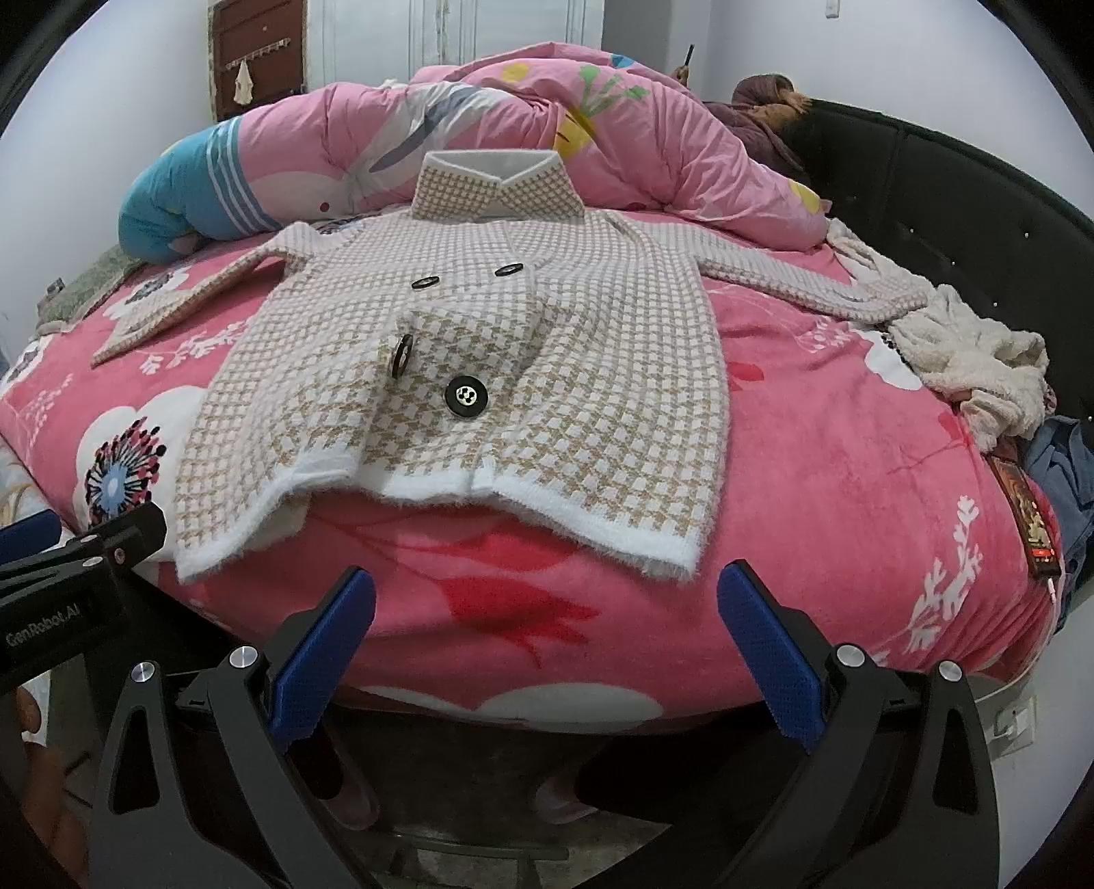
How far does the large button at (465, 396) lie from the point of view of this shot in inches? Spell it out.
Ten inches.
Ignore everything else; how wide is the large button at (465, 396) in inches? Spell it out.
One inch.
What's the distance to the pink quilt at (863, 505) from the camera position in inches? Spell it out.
Nine inches.
